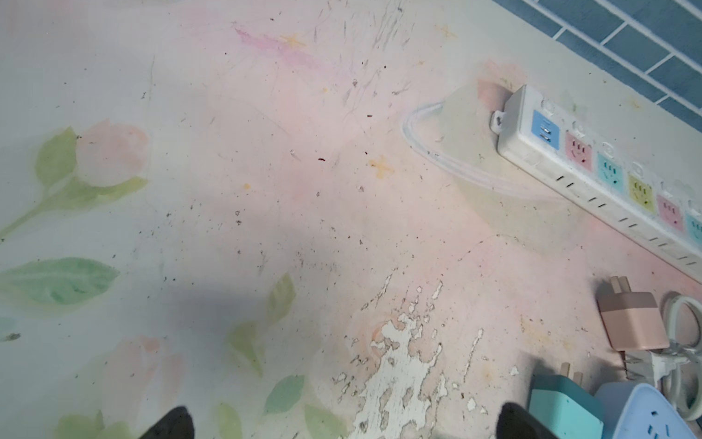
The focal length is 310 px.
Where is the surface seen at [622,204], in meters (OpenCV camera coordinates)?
(0.269, -0.013, 0.317)

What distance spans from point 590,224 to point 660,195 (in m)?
0.087

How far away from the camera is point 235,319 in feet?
0.609

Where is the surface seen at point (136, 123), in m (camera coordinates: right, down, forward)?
(-0.147, -0.061, 0.212)

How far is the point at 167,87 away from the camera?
9.07 inches

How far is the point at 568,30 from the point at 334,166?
467mm

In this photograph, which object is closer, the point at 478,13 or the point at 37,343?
the point at 37,343

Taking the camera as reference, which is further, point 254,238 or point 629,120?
point 629,120

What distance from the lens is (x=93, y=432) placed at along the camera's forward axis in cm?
14.4

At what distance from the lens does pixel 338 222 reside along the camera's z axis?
0.769 ft

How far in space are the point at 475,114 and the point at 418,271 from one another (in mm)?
190

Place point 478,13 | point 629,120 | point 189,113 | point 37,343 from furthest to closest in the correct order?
point 629,120 → point 478,13 → point 189,113 → point 37,343

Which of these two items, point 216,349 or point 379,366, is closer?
point 216,349

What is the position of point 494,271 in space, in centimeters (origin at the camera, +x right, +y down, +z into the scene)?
(12.2, 4.3, 26.7)

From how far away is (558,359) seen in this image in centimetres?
25.6

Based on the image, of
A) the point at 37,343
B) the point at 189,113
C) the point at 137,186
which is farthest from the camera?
the point at 189,113

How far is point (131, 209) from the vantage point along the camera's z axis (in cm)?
19.0

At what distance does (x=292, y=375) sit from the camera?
0.603 ft

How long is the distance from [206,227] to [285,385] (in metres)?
0.105

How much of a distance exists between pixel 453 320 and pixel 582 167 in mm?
207

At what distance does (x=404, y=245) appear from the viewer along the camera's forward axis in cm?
24.6

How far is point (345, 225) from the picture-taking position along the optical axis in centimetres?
23.5

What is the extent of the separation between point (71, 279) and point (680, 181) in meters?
0.668
